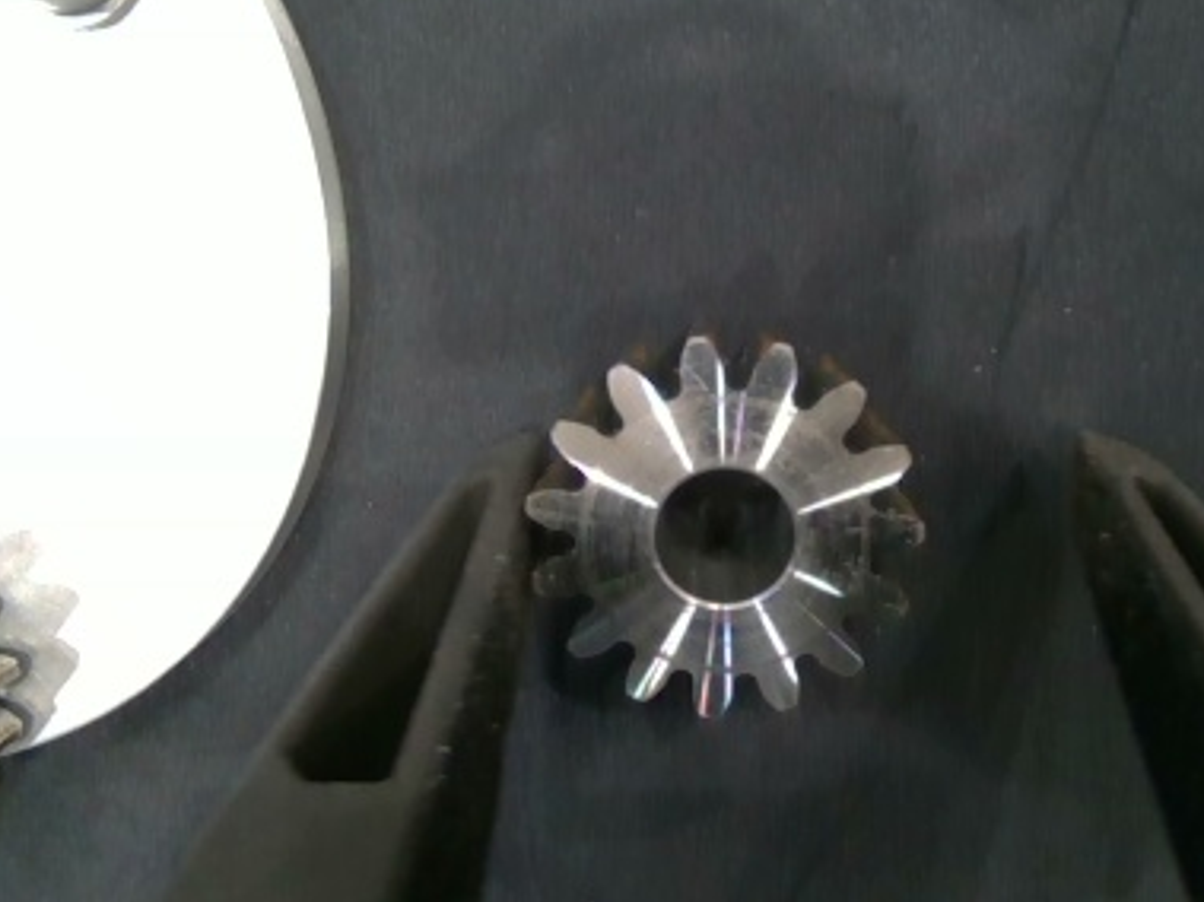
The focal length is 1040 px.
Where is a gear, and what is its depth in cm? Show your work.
Position in the image: (729, 525)
Edges: (701, 337), (743, 674)
Apparent size = √((743 - 701)² + (674 - 337)²) = 340 px
Physical size ≈ 3.5 cm
Depth = focal length × physical size / apparent size = 1040 × 3.5 / 340 = 10.7 cm
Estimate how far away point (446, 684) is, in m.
0.086
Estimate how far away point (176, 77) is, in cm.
11.4
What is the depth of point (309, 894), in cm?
7.0
